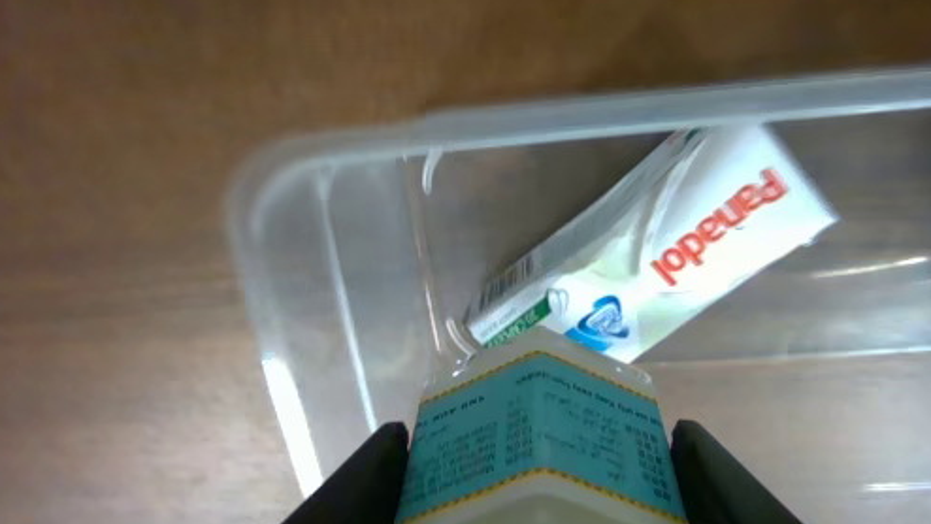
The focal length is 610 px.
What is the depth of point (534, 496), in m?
0.07
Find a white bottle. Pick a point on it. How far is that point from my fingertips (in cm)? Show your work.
Where the fingertips would meet: pixel (542, 455), depth ≈ 9.5 cm
White bottle: pixel (539, 481), depth ≈ 7.1 cm
Forward = object depth − fingertip depth = 7.1 − 9.5 = -2.4 cm
Right of the fingertips ≈ 0.0 cm
Down from the fingertips ≈ -0.6 cm
Straight-line distance = √(forward² + right² + down²) = √((-2.4)² + 0.0² + (-0.6)²) = 2.5 cm
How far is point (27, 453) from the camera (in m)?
0.30
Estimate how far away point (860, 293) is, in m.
0.24
